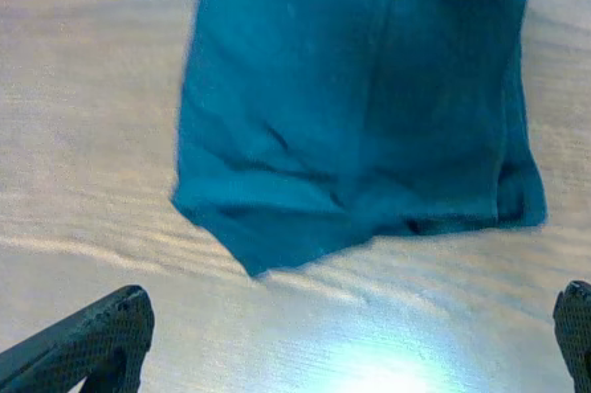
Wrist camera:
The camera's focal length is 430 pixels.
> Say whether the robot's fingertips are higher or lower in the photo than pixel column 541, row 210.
Lower.
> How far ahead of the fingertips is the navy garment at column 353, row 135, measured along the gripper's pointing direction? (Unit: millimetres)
Approx. 210 mm.
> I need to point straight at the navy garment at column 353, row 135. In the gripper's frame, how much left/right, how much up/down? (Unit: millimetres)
1 mm to the left and 49 mm down.
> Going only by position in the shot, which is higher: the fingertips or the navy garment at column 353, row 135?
The navy garment at column 353, row 135.
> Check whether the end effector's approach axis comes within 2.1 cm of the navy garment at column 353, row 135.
No.
